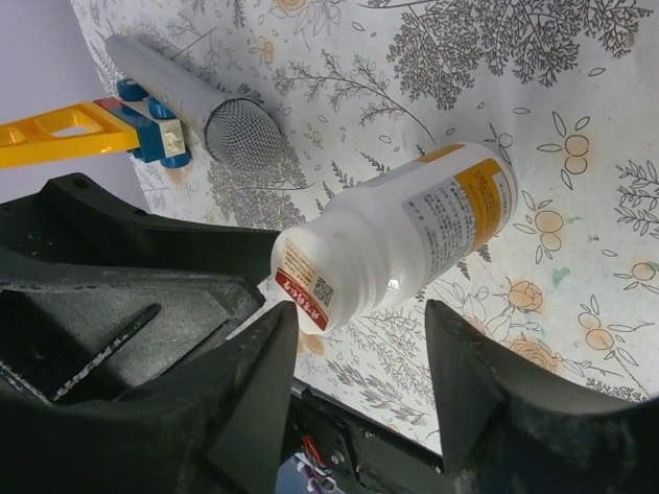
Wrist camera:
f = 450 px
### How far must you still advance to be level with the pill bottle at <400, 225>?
3.1 cm.

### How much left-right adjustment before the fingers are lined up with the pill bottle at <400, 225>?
Something like 1.4 cm right.

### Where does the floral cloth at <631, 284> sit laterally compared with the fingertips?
Approximately 11.4 cm right.

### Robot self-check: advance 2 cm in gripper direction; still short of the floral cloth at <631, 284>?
Yes.

